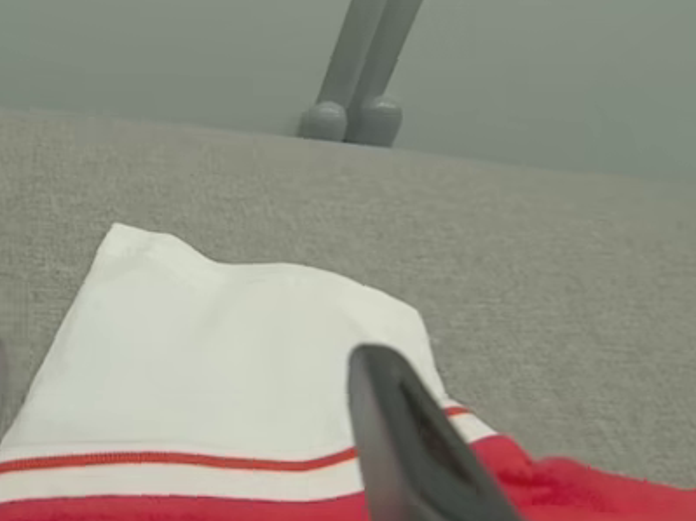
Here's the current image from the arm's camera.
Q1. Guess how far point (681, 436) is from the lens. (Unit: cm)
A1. about 30.6 centimeters

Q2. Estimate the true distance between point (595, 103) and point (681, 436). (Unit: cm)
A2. about 56.1 centimeters

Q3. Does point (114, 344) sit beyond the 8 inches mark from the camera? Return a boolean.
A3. true

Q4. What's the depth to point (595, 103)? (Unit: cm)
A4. about 82.3 centimeters

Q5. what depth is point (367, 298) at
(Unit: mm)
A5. about 288 millimeters

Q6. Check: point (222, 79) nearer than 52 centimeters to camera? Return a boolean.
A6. false

